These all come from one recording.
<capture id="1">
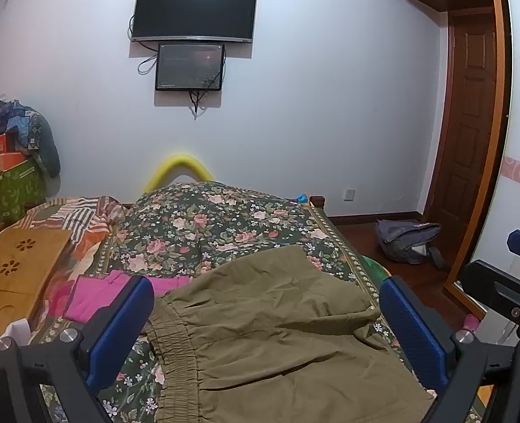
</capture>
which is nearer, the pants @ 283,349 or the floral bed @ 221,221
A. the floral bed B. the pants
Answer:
B. the pants
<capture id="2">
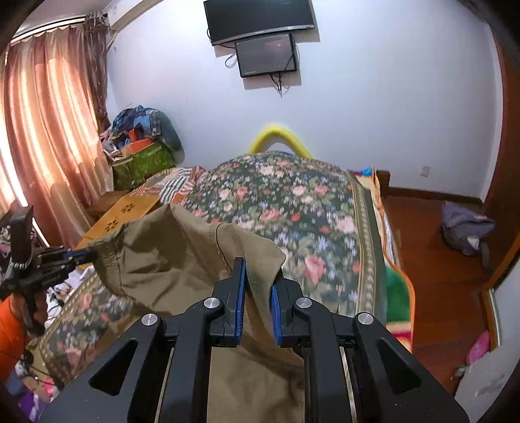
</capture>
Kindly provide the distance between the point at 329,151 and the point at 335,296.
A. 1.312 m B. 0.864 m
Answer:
A. 1.312 m
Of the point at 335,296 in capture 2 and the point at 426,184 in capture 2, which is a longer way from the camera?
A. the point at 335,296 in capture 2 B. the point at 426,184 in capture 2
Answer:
B. the point at 426,184 in capture 2
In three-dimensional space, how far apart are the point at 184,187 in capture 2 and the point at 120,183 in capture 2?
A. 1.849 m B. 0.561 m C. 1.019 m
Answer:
C. 1.019 m
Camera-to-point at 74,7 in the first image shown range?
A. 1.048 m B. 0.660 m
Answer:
A. 1.048 m
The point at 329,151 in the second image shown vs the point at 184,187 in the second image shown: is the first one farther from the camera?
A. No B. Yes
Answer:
B. Yes
